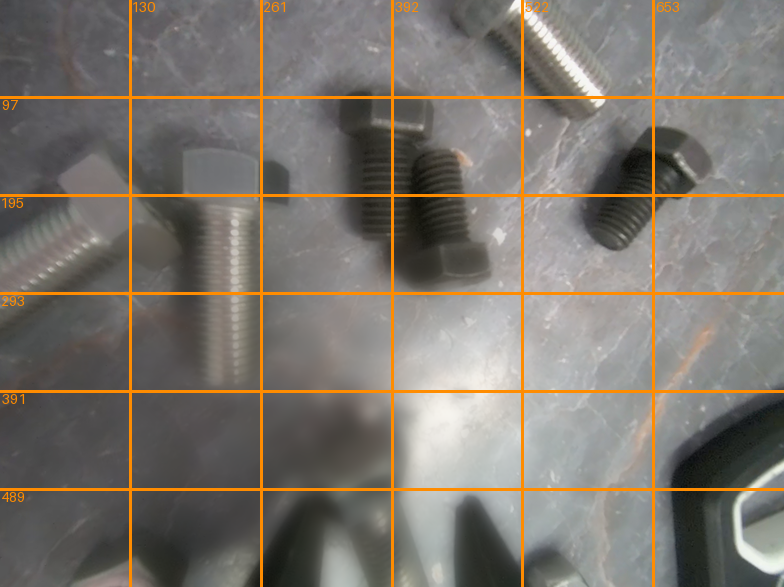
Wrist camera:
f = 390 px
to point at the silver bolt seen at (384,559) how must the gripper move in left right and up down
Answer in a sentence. To face the silver bolt seen at (384,559) head-on, the hand should translate 0.1 centimeters to the right and 1.3 centimeters down.
